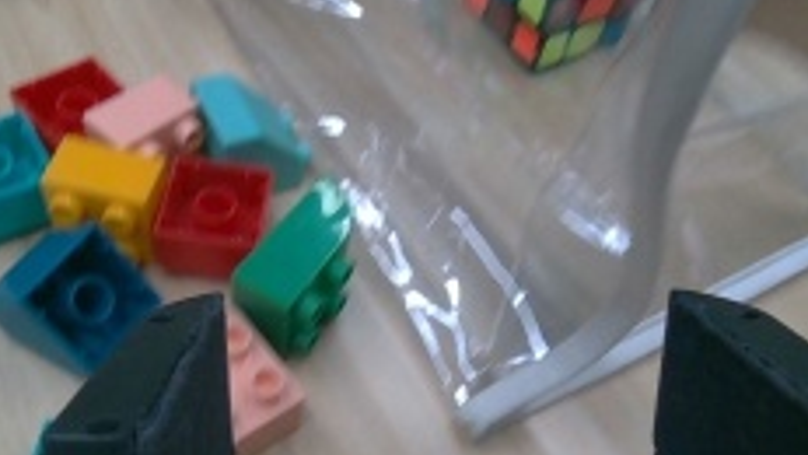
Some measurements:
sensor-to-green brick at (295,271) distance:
215 mm
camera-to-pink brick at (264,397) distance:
203 mm
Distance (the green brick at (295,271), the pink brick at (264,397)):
36 mm
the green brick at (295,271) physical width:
41 mm
